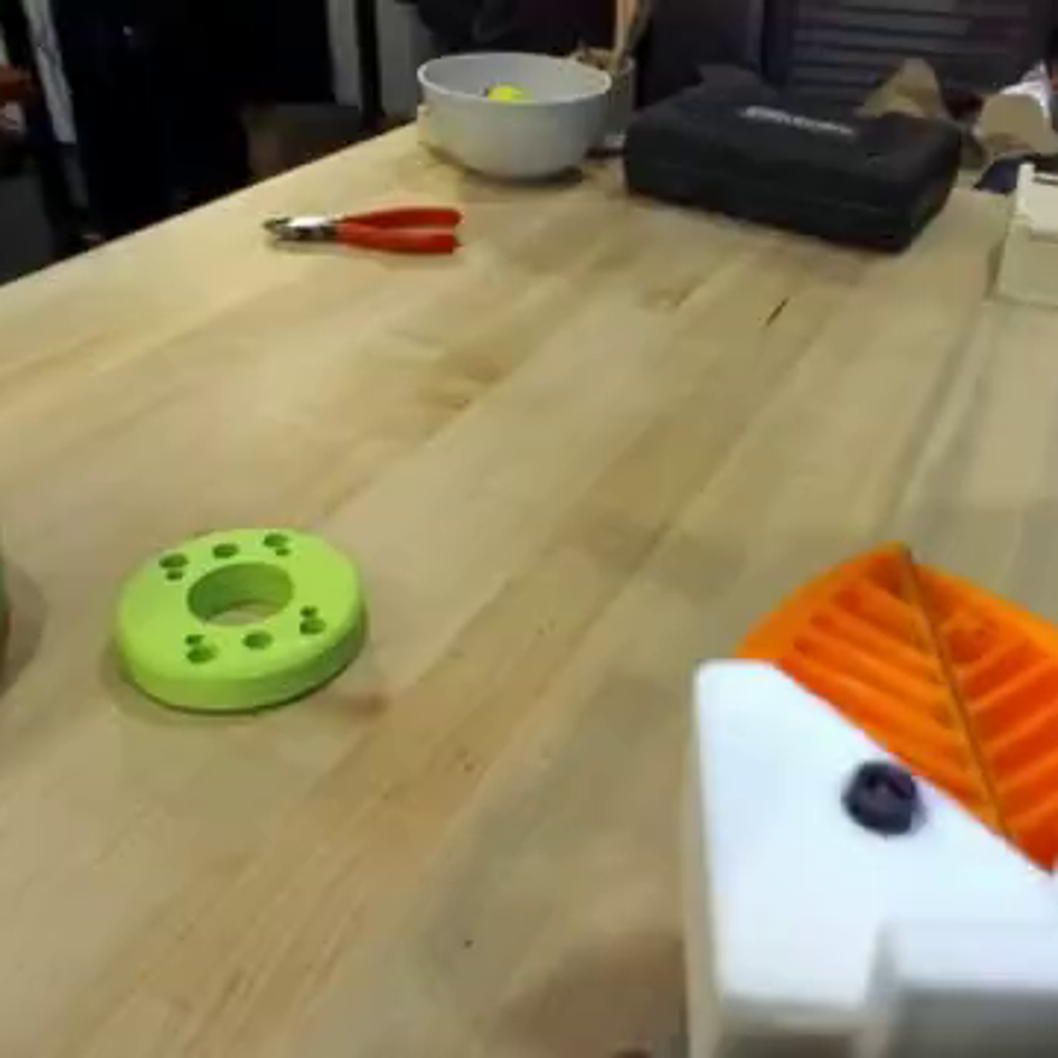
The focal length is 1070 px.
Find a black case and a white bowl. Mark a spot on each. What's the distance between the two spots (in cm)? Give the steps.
Black case: at (742, 151), depth ~ 78.7 cm
White bowl: at (518, 142), depth ~ 81.1 cm
Gap in the image plane ~ 16.8 cm
Depth gap = 81.1 - 78.7 = 2.4 cm
Straight-line distance = sqrt(gap in the image plane**2 + depth gap**2) = sqrt(16.8**2 + 2.4**2) = 17.0 cm
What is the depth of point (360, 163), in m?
0.875
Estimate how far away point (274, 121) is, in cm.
231.7
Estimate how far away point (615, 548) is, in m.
0.473
